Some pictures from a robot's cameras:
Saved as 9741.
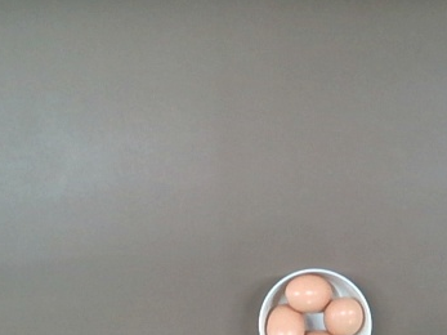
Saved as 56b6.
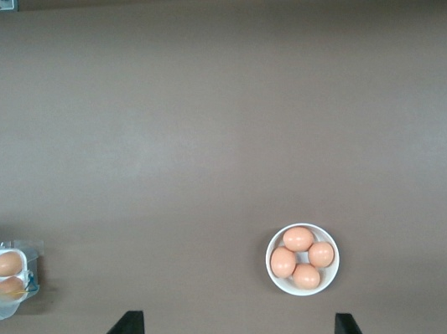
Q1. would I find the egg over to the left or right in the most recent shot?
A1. Right.

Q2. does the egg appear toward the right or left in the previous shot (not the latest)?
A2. Right.

